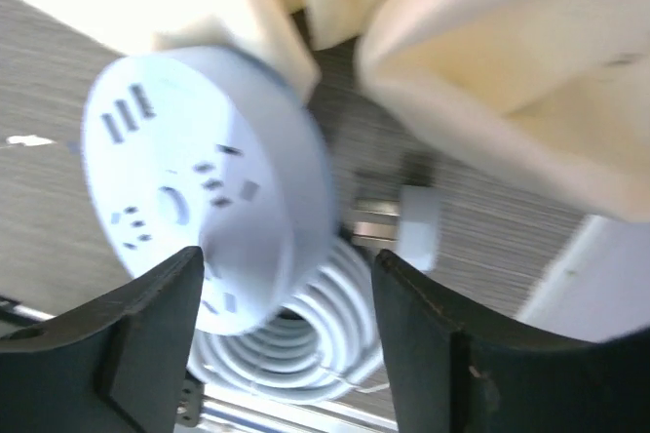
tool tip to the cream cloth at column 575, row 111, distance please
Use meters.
0.122 m.
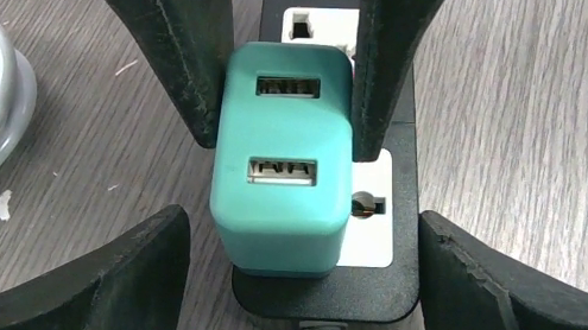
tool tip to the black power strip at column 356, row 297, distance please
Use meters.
0.031 m.
